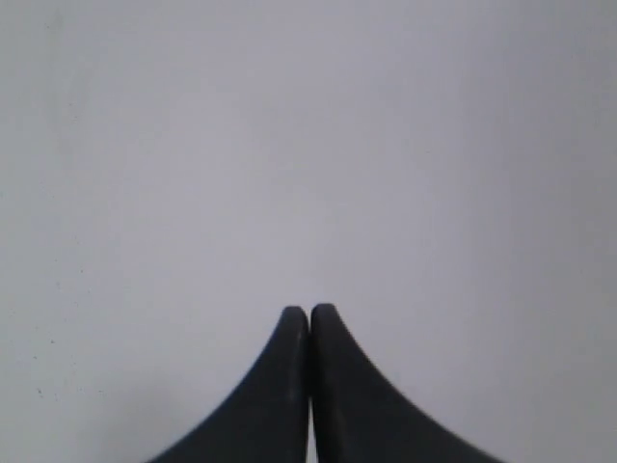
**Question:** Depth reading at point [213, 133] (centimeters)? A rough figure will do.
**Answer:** roughly 37 cm

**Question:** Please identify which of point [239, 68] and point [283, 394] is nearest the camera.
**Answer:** point [283, 394]

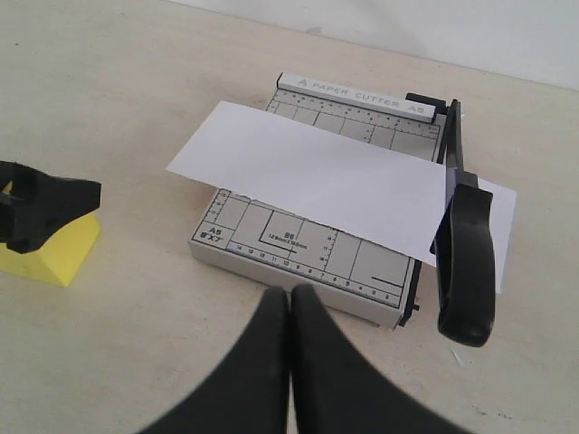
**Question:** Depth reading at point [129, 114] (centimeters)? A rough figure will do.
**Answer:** roughly 52 cm

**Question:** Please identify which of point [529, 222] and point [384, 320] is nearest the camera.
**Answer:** point [384, 320]

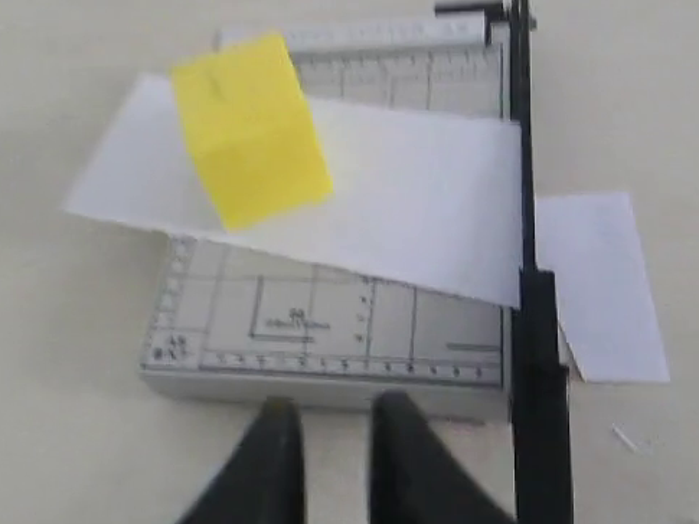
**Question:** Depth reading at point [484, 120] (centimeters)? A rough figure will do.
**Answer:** roughly 38 cm

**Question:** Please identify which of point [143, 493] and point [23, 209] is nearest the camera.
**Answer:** point [143, 493]

